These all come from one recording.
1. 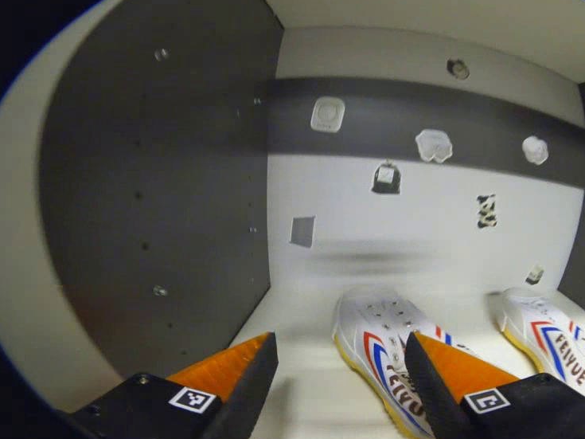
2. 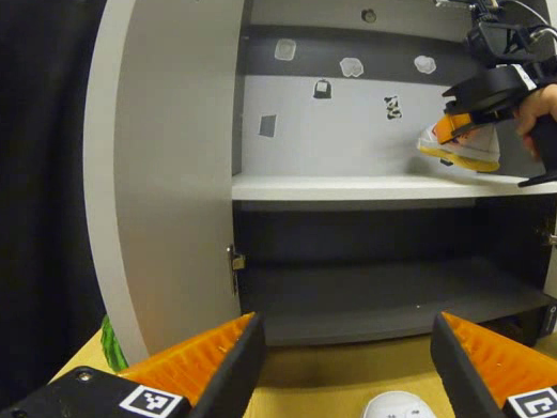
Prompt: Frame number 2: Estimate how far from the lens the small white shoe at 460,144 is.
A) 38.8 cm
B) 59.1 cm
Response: A

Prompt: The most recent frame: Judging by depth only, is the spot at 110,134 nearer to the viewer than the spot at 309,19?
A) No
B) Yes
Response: B

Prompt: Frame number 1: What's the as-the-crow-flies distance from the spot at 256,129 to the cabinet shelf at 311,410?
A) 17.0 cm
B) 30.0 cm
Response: B

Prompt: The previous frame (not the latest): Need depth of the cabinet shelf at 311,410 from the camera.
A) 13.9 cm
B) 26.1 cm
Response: A

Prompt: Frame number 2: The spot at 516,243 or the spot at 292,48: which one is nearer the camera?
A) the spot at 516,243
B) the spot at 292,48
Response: A

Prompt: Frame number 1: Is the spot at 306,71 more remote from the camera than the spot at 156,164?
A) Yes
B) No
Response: A

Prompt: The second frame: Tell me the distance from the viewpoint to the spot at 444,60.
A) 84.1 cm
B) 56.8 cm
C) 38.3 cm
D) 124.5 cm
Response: B

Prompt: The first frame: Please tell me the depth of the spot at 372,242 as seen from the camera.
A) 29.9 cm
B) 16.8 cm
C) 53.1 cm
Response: A

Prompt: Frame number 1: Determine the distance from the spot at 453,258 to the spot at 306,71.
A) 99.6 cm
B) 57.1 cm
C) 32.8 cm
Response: C

